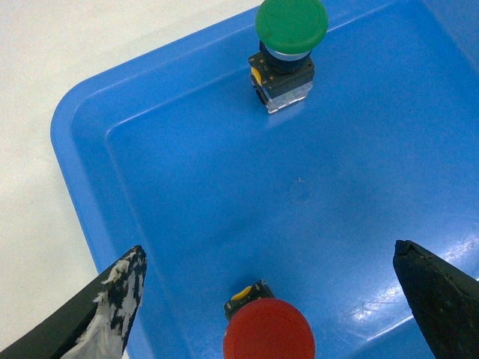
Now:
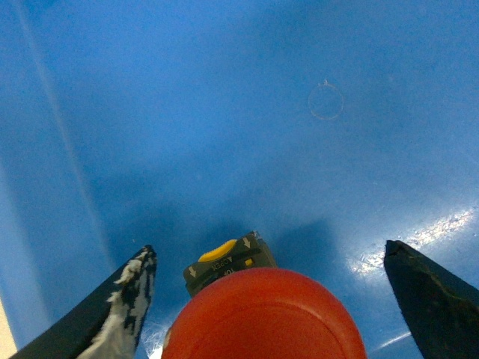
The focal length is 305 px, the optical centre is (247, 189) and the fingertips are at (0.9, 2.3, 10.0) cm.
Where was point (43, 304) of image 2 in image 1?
[150, 348]
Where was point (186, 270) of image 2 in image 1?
[225, 305]
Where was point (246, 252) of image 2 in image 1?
[257, 292]
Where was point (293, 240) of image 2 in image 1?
[287, 287]
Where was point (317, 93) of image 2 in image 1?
[295, 187]
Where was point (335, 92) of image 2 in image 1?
[306, 185]
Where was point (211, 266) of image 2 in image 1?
[239, 302]
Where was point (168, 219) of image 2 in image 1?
[209, 274]
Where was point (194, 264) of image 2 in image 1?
[229, 301]
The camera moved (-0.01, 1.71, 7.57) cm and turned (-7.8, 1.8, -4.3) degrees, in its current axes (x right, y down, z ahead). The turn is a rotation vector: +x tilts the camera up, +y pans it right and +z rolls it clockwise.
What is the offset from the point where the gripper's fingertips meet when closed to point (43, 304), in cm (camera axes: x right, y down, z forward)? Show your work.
In image 1: (150, 348)
Lens distortion: small
Corrected for the turn = (150, 348) rotated by (7.8, -1.8, 4.3) degrees = (136, 292)
Shift in x = 136 − 43 = 93 px
Pixels from centre = 136 − 247 = -111 px
Depth = (focal length × move right − pixels from centre × move ahead) ÷ shift = (305 × (-0.01) − (-111) × 7.57) ÷ 93 = (-3.05 − (-840.27)) ÷ 93 = 837.22 ÷ 93 = 9.0 cm
Right of the camera = (x − centre x) × depth ÷ focal length = (43 − 247) × 9.0 ÷ 305 = -6.0 cm
Down from the camera = (y − centre y) × depth ÷ focal length = (304 − 189) × 9.0 ÷ 305 = 3.4 cm
Offset = (right, down, depth) − fingertips = (-6.0, 3.4, 9.0) − (0.9, 2.3, 10.0) = (-6.9, 1.1, -1.0) cm
Between the fingers? no
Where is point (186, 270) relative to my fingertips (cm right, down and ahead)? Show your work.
In image 1: (225, 305)
Lens distortion: small
Corrected for the turn = (225, 305) rotated by (7.8, -1.8, 4.3) degrees = (210, 258)
Shift in x = 210 − 186 = 24 px
Pixels from centre = 210 − 247 = -37 px
Depth = (focal length × move right − pixels from centre × move ahead) ÷ shift = (305 × (-0.01) − (-37) × 7.57) ÷ 24 = (-3.05 − (-280.09)) ÷ 24 = 277.04 ÷ 24 = 11.5 cm
Right of the camera = (x − centre x) × depth ÷ focal length = (186 − 247) × 11.5 ÷ 305 = -2.3 cm
Down from the camera = (y − centre y) × depth ÷ focal length = (270 − 189) × 11.5 ÷ 305 = 3.1 cm
Offset = (right, down, depth) − fingertips = (-2.3, 3.1, 11.5) − (0.9, 2.3, 10.0) = (-3.2, 0.8, 1.5) cm
Between the fingers? maybe
